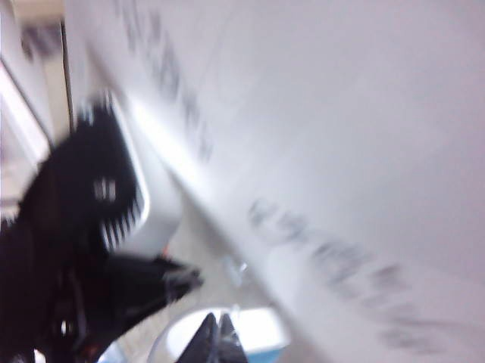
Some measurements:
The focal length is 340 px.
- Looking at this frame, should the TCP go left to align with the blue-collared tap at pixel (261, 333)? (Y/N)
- N.
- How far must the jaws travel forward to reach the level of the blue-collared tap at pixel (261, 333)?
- 2.3 centimetres.
